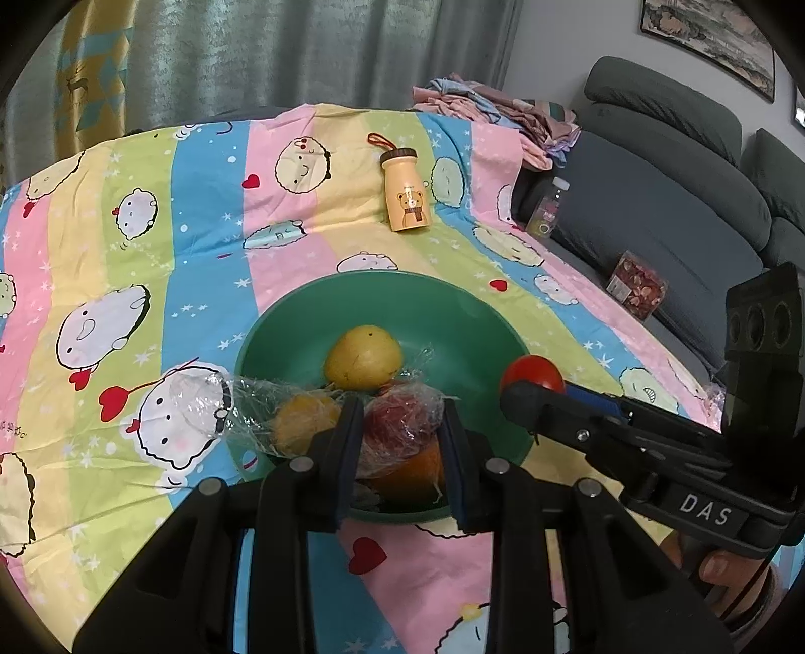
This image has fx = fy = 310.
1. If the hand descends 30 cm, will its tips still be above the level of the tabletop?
nope
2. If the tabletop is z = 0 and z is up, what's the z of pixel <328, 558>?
0.0 cm
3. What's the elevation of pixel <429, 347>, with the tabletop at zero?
2.6 cm
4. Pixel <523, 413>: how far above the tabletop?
12.9 cm
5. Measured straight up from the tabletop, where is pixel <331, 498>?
14.3 cm
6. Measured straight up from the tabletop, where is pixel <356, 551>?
0.0 cm
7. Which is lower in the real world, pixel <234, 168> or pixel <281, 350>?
pixel <281, 350>
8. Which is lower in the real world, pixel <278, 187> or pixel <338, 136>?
pixel <278, 187>
